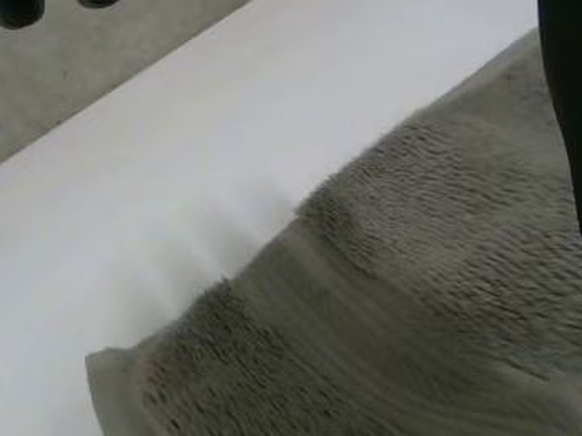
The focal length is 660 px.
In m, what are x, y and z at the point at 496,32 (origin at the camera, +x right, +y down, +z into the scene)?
(0.113, -0.102, 0.354)

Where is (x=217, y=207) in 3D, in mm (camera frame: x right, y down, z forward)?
(-39, -6, 344)

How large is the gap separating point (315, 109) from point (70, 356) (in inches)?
7.40

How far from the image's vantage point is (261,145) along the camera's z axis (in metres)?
0.372

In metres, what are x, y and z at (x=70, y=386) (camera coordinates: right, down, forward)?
(-0.095, 0.073, 0.282)

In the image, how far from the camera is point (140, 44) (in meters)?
0.570

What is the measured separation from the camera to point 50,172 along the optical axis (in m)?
0.485

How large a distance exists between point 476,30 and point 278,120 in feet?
0.407

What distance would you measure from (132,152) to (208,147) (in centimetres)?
7.2

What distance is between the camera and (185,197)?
14.47 inches

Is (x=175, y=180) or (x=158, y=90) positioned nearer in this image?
(x=175, y=180)

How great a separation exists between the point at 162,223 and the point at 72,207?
9.9 centimetres

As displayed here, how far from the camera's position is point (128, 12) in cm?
55.6

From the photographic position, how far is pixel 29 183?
1.599 feet

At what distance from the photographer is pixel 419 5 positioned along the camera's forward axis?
0.424 m

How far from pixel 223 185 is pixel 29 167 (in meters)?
0.230

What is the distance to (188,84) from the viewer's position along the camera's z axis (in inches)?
19.70

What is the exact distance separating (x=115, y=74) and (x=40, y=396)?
352 mm

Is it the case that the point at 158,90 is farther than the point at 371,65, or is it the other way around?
the point at 158,90

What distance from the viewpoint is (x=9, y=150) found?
55.3 centimetres
